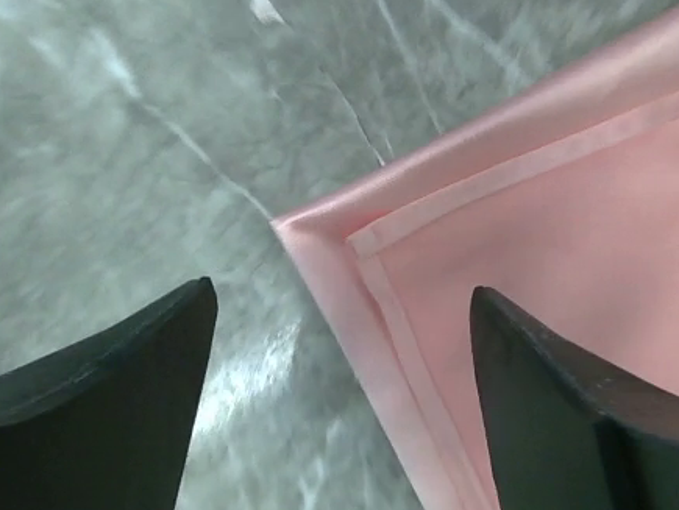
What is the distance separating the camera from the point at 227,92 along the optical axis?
0.730 ft

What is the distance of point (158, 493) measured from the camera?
0.382 feet

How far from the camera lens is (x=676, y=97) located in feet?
0.66

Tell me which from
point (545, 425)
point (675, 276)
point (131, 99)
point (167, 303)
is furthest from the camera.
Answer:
point (131, 99)

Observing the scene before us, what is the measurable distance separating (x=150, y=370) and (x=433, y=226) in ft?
0.41

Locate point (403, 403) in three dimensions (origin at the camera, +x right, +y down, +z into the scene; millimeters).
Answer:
(22, 51, 213)

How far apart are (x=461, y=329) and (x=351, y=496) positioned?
0.228 ft

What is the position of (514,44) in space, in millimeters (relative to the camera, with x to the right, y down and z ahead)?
(61, -74, 208)

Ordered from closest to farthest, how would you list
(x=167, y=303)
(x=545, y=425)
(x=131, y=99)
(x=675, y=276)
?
(x=545, y=425)
(x=167, y=303)
(x=675, y=276)
(x=131, y=99)

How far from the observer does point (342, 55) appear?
217 millimetres

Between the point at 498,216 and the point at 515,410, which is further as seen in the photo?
the point at 498,216

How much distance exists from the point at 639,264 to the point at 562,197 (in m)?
0.03

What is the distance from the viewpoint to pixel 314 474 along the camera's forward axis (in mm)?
217

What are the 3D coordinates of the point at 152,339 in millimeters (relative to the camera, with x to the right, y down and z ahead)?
(-33, 15, 110)

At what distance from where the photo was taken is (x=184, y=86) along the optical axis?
0.737ft

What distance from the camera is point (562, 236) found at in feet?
0.68

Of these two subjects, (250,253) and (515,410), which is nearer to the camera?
(515,410)

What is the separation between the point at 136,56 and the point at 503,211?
0.15m

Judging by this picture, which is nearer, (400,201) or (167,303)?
(167,303)

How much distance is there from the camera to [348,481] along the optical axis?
0.22 metres

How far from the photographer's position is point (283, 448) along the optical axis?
8.62 inches

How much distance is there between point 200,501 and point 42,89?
0.536 ft

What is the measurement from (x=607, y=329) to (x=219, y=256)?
0.14 metres
